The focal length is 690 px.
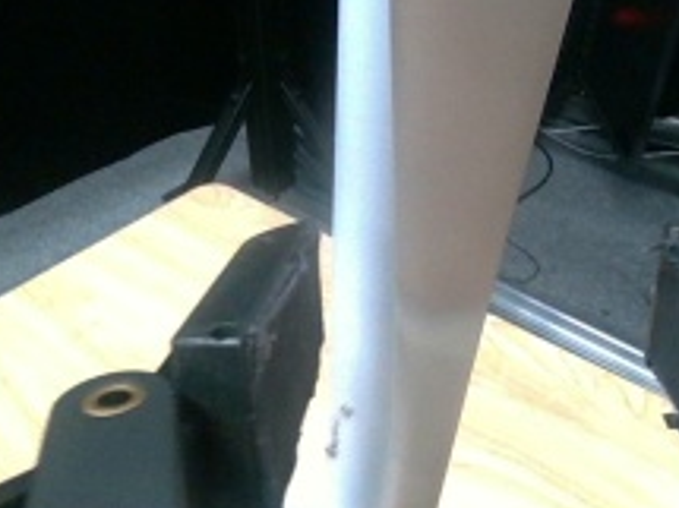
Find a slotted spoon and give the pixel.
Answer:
(446,231)

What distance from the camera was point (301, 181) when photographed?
1739 millimetres

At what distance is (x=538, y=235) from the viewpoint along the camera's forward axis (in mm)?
1592

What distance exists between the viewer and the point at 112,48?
1.470m

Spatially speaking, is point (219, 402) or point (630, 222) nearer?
point (219, 402)

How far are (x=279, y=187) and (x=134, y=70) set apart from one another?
0.424 meters

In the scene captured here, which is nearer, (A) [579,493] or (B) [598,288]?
(A) [579,493]

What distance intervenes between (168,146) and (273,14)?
1.539ft

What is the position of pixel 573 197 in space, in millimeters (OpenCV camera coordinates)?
(600, -146, 1702)

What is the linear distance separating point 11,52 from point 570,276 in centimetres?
119.6

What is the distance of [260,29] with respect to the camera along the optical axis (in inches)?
57.36

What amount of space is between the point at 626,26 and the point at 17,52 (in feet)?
4.447

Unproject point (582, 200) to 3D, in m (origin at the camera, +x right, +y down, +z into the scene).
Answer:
(0.621, -0.137, 1.692)

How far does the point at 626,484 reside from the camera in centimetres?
41.1

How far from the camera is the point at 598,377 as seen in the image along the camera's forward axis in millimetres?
479

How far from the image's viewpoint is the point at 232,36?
65.91 inches

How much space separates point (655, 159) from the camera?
1829 millimetres

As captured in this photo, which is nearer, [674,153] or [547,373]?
[547,373]
